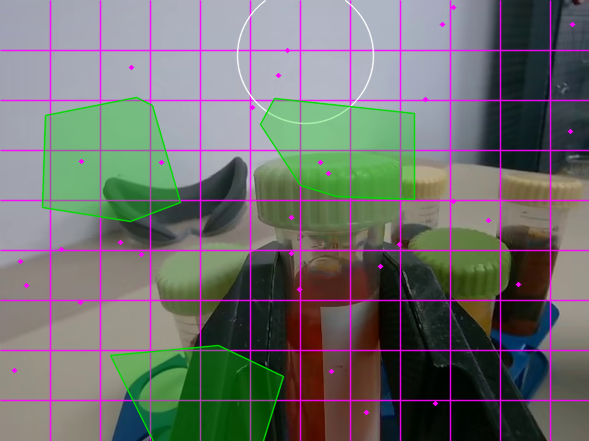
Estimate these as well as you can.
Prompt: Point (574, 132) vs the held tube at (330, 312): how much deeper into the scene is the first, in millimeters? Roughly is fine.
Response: 946 mm.

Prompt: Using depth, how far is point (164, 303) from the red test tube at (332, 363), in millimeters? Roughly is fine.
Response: 75 mm.

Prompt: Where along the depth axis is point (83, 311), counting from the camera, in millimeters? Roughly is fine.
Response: 323 mm.

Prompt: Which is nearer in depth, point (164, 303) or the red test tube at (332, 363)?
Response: The red test tube at (332, 363).

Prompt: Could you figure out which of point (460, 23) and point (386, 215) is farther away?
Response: Point (460, 23).

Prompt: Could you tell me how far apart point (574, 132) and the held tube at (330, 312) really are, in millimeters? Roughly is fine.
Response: 1268 mm.

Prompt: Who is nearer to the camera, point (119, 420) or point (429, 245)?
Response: Point (429, 245).

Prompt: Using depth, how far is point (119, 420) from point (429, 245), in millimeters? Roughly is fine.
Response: 155 mm.

